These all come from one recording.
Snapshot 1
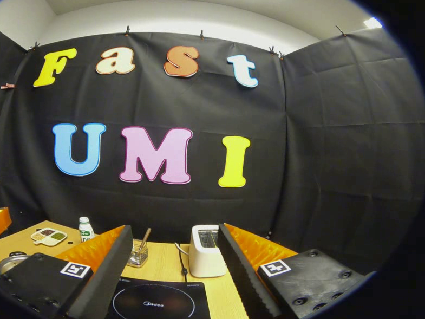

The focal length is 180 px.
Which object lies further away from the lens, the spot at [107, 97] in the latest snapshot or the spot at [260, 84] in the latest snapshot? The spot at [260, 84] in the latest snapshot.
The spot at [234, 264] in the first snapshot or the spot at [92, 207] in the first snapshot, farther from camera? The spot at [92, 207] in the first snapshot.
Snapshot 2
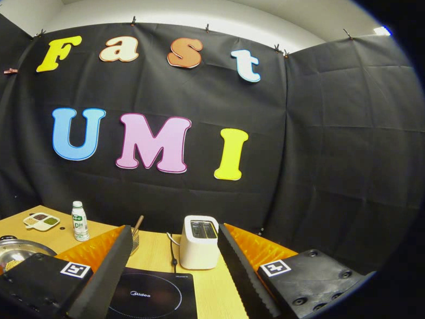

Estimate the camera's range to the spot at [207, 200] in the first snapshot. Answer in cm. Roughly 93.2 cm.
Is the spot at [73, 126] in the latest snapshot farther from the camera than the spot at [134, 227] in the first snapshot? No.
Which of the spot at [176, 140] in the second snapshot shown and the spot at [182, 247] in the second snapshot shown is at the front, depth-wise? The spot at [182, 247] in the second snapshot shown.
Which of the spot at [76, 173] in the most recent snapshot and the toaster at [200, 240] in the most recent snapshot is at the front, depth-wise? The toaster at [200, 240] in the most recent snapshot.
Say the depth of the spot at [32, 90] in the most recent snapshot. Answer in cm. Roughly 51.4 cm.
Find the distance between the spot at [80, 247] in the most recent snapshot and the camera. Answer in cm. Roughly 8.0 cm.
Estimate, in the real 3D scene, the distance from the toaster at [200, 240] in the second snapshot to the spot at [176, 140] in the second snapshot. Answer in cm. Roughly 58.8 cm.
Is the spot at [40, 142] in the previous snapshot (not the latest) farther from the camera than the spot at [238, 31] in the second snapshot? No.
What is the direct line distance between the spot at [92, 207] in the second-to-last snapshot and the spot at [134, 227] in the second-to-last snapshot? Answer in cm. Roughly 27.2 cm.
